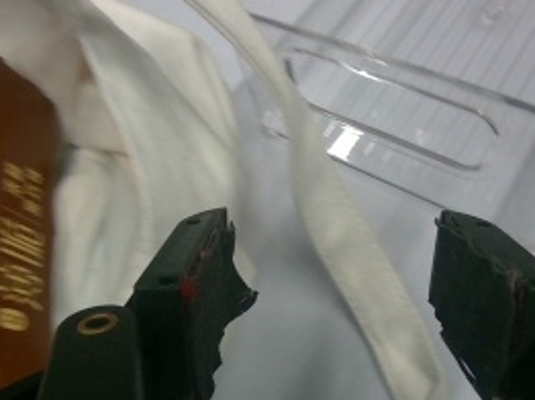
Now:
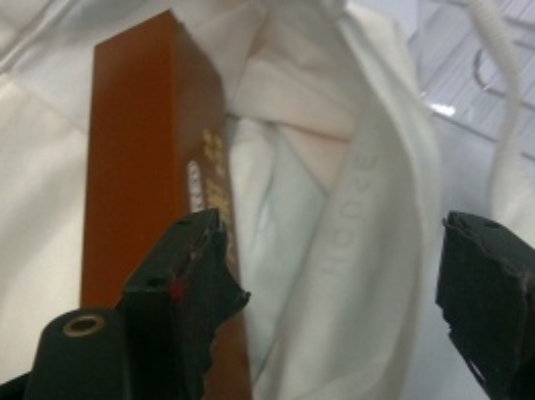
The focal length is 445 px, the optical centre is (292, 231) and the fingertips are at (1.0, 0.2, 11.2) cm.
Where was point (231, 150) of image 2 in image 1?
[63, 182]
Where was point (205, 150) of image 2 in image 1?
[6, 185]
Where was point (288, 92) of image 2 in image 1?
[116, 118]
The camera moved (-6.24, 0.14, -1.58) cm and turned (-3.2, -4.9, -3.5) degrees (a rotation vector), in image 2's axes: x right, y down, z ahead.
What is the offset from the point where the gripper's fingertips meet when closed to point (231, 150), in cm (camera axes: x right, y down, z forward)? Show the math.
Match in image 1: (63, 182)
Lens distortion: small
Without the rotation = (63, 182) rotated by (3.2, 4.9, 3.5) degrees = (112, 147)
Parallax in x = 112 - 231 = -119 px
Pixels from centre = 112 - 292 = -180 px
Depth = (focal length * move right - pixels from centre * move ahead) / parallax = (445 * (-6.24) - (-180) * (-1.58)) / (-119) = (-2776.8 - 284.4) / (-119) = -3061.2 / (-119) = 25.7 cm
Right of the camera = (x - centre x) * depth / focal length = (231 - 292) * 25.7 / 445 = -3.5 cm
Down from the camera = (y - centre y) * depth / focal length = (150 - 231) * 25.7 / 445 = -4.7 cm
Offset = (right, down, depth) - fingertips = (-3.5, -4.7, 25.7) - (1.0, 0.2, 11.2) = (-4.5, -4.9, 14.5) cm
Would the fingertips close on that exact spot? no
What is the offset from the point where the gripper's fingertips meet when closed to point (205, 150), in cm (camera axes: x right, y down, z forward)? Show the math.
Match in image 1: (6, 185)
Lens distortion: small
Without the rotation = (6, 185) rotated by (3.2, 4.9, 3.5) degrees = (59, 147)
Parallax in x = 59 - 205 = -146 px
Pixels from centre = 59 - 292 = -233 px
Depth = (focal length * move right - pixels from centre * move ahead) / parallax = (445 * (-6.24) - (-233) * (-1.58)) / (-146) = (-2776.8 - 368.14) / (-146) = -3144.94 / (-146) = 21.5 cm
Right of the camera = (x - centre x) * depth / focal length = (205 - 292) * 21.5 / 445 = -4.2 cm
Down from the camera = (y - centre y) * depth / focal length = (150 - 231) * 21.5 / 445 = -3.9 cm
Offset = (right, down, depth) - fingertips = (-4.2, -3.9, 21.5) - (1.0, 0.2, 11.2) = (-5.2, -4.1, 10.3) cm
Would the fingertips close on that exact spot? no
